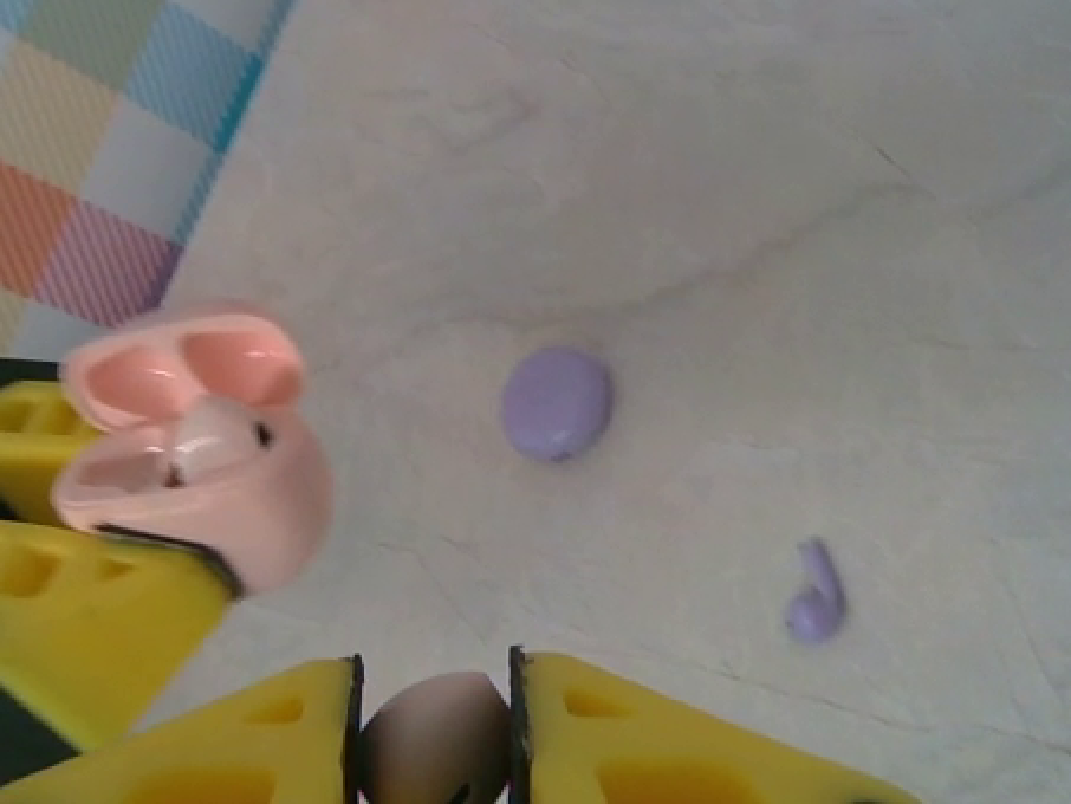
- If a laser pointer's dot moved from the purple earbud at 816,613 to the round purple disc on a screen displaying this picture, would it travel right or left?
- Left
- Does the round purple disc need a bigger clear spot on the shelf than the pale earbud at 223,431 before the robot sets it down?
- Yes
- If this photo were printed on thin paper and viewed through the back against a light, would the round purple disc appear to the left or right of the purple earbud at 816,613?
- Right
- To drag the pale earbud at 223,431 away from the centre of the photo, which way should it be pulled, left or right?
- Left
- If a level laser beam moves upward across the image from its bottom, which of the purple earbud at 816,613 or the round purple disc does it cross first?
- The purple earbud
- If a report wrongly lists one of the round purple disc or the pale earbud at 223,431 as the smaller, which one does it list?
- The round purple disc
